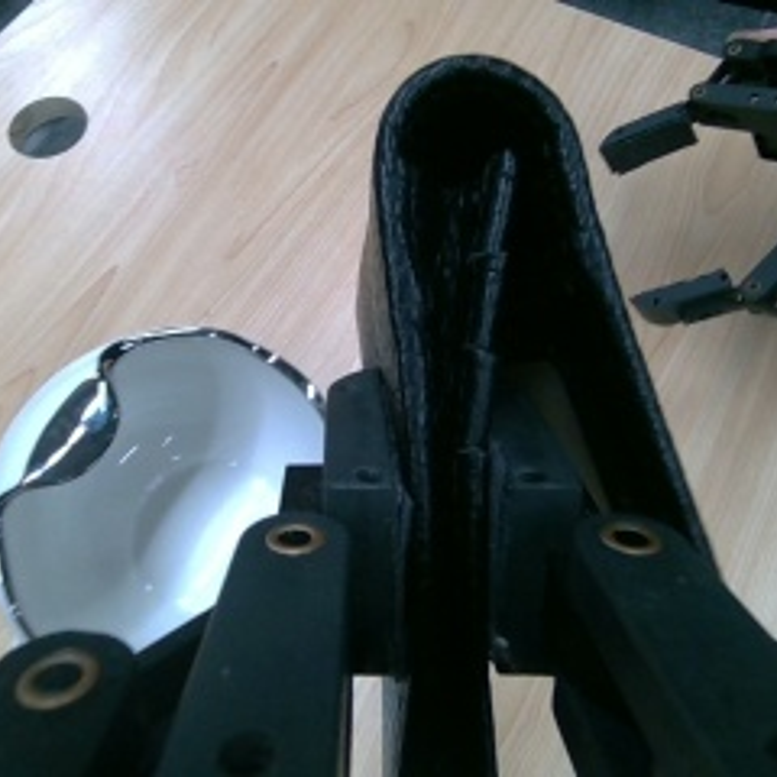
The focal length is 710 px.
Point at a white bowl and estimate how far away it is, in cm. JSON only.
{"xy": [150, 471], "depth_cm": 31.5}
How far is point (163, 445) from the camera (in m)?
0.310
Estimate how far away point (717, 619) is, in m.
0.059
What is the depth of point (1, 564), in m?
0.222
